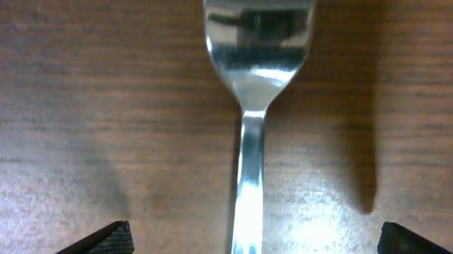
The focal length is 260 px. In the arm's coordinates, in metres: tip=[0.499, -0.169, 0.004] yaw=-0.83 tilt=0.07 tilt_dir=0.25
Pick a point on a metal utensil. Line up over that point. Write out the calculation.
Metal utensil: pixel (258, 26)
Spot straight below the gripper: (251, 221)
Error right in the image ≈ 0.002 m
Error up in the image ≈ 0.070 m
Image right, in the arm's axes = (cos(yaw), sin(yaw)) = (cos(-0.83), sin(-0.83)) = (0.675, -0.738)
Image up, in the arm's axes = (-sin(yaw), cos(yaw)) = (0.738, 0.675)
Move = error right * image right + error up * image up = 0.002 * (0.675, -0.738) + 0.070 * (0.738, 0.675) = (0.053, 0.046) m
Target = tip + move = (0.499, -0.169) + (0.053, 0.046) = (0.552, -0.123) m
Length of the move = sqrt(0.053^2 + 0.046^2) = 0.070 m
Lined up to begin with (within 0.02 m)? 0.070 >= 0.02, so no
